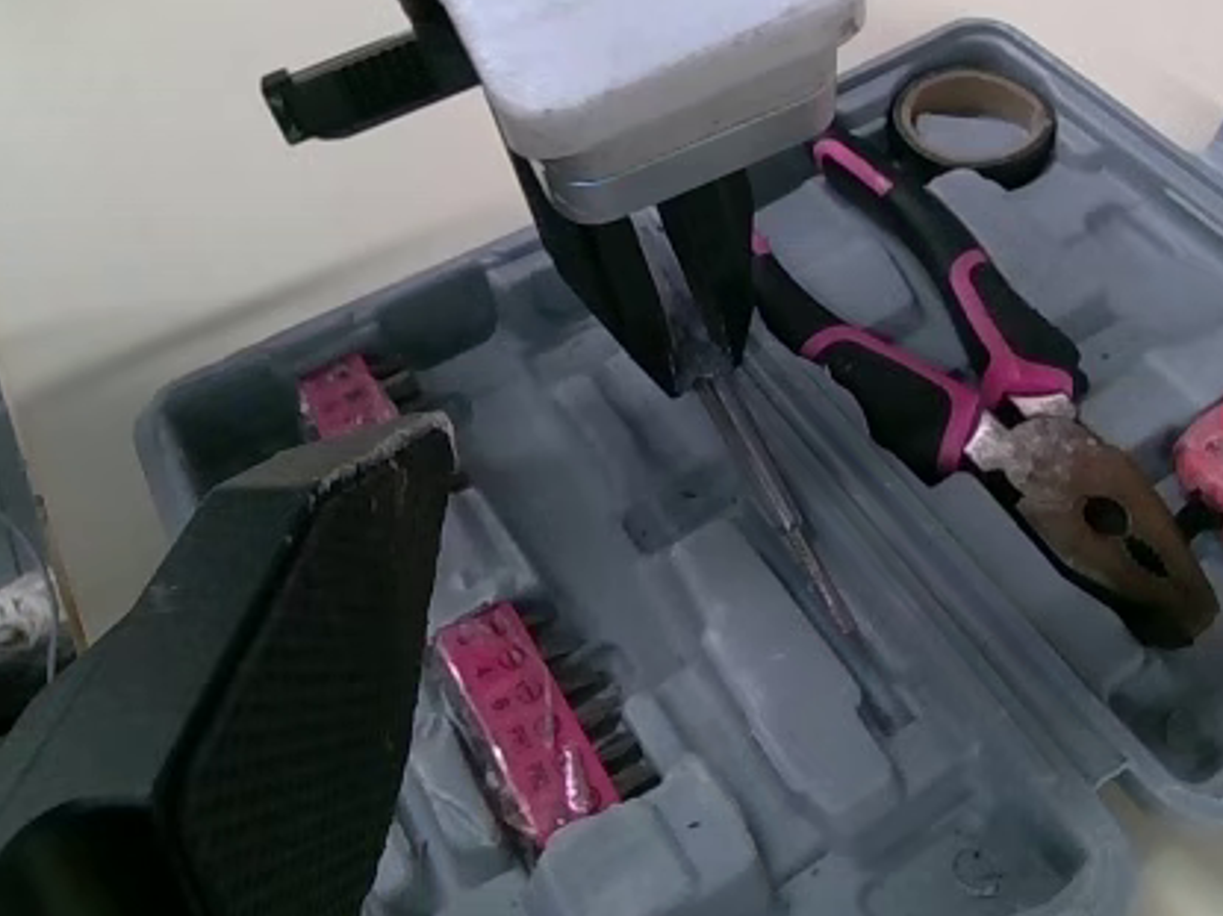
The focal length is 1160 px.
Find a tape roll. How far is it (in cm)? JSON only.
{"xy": [950, 95], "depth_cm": 31.4}
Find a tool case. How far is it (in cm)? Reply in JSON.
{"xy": [870, 855], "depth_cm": 19.9}
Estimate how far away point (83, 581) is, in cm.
25.9
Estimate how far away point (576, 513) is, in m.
0.25
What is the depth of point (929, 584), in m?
0.23
